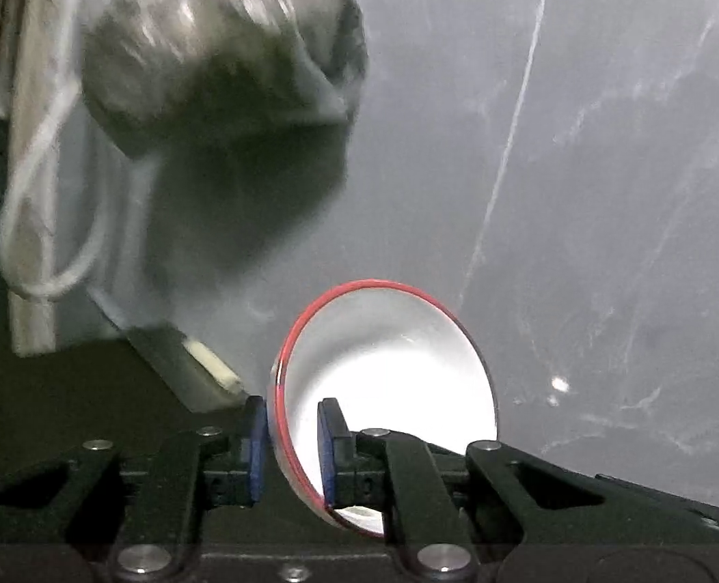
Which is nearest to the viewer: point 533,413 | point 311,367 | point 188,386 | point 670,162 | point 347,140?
point 311,367

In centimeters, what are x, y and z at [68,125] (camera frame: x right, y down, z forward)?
(-43.9, -25.8, 66.1)

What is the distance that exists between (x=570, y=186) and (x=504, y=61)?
104 millimetres

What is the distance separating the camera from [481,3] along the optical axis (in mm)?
343

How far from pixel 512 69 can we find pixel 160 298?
1.846ft

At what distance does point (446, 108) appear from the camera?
381mm

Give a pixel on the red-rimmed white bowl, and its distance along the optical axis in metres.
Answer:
[392,364], 0.195 metres

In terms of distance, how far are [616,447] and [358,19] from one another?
39.6 cm

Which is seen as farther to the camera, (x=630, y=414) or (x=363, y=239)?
(x=363, y=239)

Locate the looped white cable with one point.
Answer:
(50, 228)

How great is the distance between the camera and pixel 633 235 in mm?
310

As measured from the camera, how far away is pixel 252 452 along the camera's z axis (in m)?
0.108

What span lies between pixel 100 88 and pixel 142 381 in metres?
0.314

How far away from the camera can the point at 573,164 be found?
1.077 ft

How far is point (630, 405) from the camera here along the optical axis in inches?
12.79

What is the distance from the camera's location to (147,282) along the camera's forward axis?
0.716 metres

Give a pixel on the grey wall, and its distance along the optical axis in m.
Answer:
(631, 91), 0.291 m

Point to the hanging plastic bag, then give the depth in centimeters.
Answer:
(221, 37), 34.2 centimeters

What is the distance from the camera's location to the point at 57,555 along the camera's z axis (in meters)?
0.050

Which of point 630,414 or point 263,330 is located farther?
point 263,330

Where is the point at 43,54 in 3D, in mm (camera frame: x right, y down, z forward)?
(-461, -358, 595)
